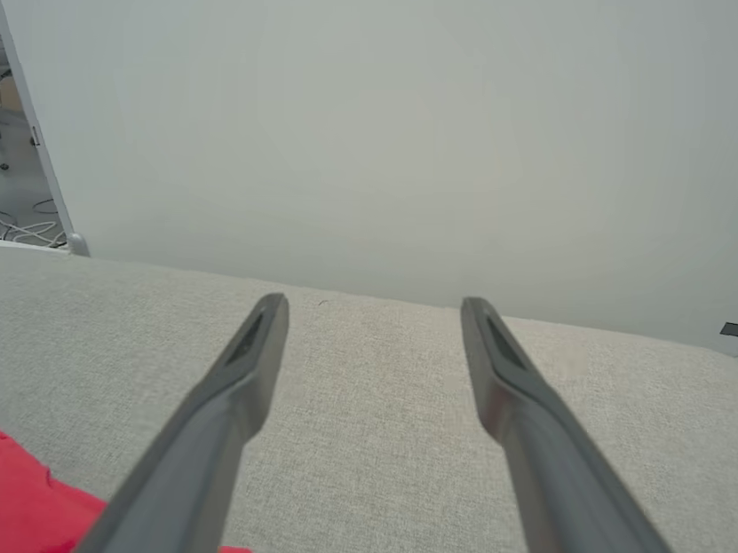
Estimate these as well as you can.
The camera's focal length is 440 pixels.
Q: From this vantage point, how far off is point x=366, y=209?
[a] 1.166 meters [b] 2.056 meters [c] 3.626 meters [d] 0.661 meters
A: d
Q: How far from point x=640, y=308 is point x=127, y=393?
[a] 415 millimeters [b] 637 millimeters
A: b
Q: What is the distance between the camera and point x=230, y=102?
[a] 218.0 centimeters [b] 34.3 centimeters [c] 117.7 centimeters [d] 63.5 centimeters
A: d
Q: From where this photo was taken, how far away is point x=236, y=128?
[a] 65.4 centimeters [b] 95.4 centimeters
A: a
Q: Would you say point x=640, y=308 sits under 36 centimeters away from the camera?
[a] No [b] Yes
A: a
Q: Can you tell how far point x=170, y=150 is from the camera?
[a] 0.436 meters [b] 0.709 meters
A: b
